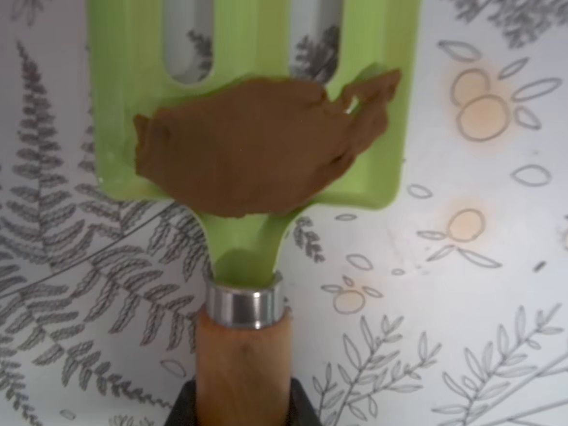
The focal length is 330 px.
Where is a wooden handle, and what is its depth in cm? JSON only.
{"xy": [243, 360], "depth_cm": 7.3}
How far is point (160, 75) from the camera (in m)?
0.08
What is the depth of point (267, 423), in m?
0.08
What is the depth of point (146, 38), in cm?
7.5
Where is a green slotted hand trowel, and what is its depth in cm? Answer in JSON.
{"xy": [136, 87], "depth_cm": 7.7}
